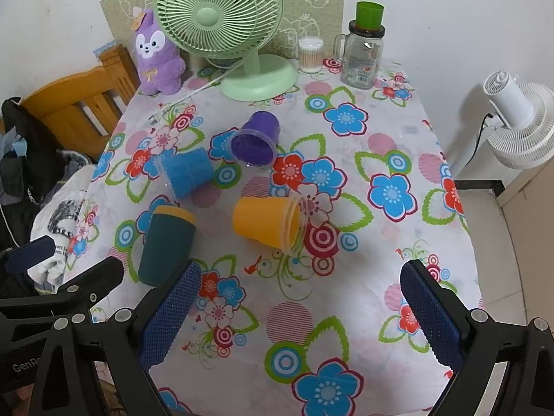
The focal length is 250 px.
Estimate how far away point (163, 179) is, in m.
0.41
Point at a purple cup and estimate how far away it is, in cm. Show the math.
Pixel: (244, 146)
Edge pixels: (251, 165), (257, 111)
Size in the image = sqrt((257 - 251)^2 + (165 - 111)^2) = 54 px
Actual size: about 9.0 cm
Depth = focal length * actual size / size in the image = 250 * 9.0 / 54 = 41.7 cm
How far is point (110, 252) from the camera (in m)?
0.33
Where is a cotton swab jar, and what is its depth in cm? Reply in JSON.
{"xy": [310, 46], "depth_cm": 48.9}
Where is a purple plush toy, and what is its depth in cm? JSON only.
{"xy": [160, 65], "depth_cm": 46.7}
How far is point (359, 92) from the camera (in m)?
0.51
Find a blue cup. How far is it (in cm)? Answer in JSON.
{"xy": [187, 170], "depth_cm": 34.8}
